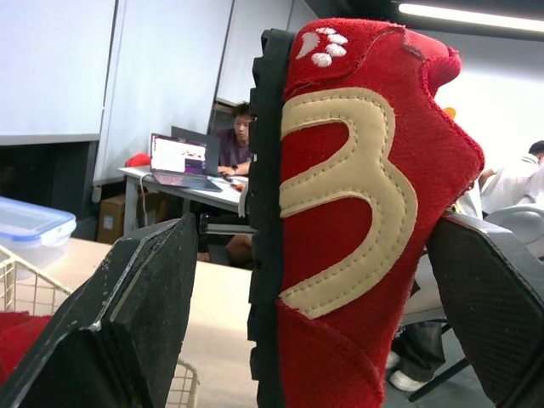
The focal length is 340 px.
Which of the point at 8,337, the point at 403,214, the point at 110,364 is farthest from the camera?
the point at 8,337

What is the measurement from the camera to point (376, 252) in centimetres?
9.1

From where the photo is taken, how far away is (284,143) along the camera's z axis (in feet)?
0.332

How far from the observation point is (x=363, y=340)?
0.092 m

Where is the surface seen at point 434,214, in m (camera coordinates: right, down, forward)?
(0.043, 0.004, 0.090)

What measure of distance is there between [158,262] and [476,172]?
0.083m

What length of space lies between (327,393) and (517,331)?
5.2cm

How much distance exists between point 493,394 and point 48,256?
2.014 feet

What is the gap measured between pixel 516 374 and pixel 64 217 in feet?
2.167

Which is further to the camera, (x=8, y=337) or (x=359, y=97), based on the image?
(x=8, y=337)

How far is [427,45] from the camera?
10.0cm

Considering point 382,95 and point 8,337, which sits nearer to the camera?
point 382,95

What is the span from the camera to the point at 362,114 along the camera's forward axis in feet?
0.312

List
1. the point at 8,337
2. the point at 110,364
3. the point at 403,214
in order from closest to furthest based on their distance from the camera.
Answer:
the point at 110,364 < the point at 403,214 < the point at 8,337

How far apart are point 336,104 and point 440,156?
1.27 inches

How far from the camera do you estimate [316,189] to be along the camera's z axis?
96 millimetres

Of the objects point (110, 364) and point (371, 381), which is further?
point (371, 381)

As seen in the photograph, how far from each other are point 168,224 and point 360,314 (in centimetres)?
5.7

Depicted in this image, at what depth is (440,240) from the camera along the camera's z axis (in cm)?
9.2

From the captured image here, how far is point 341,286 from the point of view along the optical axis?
0.304ft

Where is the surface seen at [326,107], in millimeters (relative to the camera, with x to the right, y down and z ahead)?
(15, -27, 98)

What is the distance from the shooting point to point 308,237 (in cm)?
9.6

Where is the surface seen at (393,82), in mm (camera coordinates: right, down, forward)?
(34, -34, 97)
